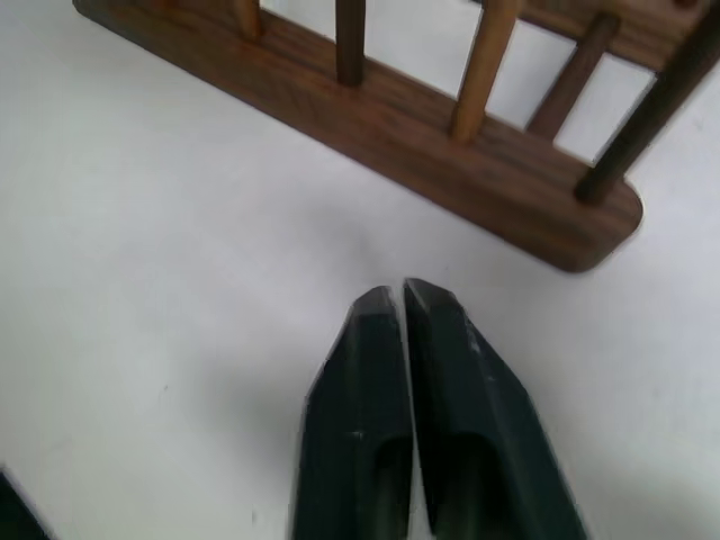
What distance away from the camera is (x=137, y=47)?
165 millimetres

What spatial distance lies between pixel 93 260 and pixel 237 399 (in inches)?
2.34

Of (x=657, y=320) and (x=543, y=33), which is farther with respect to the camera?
(x=543, y=33)

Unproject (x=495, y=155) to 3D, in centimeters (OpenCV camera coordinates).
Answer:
(3.8, -3.1, 11.9)

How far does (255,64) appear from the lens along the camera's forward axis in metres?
0.137

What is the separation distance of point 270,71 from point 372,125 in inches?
1.49

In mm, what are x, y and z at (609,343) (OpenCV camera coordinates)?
(66, 19, 114)

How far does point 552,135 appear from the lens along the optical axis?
13.5cm

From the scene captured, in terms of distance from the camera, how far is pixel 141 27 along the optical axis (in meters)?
0.158

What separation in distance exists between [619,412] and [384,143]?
93mm

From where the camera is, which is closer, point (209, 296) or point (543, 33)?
point (209, 296)

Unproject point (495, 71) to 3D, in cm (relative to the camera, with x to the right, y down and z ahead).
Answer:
(3.3, -4.7, 10.4)

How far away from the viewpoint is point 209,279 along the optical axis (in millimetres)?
122

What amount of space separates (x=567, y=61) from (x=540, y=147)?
6.3cm

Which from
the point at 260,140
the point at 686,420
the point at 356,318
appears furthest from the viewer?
the point at 260,140

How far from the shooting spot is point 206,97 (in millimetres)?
153

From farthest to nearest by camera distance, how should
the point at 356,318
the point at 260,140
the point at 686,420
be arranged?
the point at 260,140
the point at 686,420
the point at 356,318

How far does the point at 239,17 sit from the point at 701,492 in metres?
0.177

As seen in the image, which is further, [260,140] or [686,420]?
[260,140]

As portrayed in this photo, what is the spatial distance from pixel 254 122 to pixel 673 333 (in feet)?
0.452

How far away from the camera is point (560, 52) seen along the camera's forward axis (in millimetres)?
164

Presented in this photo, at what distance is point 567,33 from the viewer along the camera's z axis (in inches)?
6.58

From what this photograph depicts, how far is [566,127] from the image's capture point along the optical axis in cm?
14.8
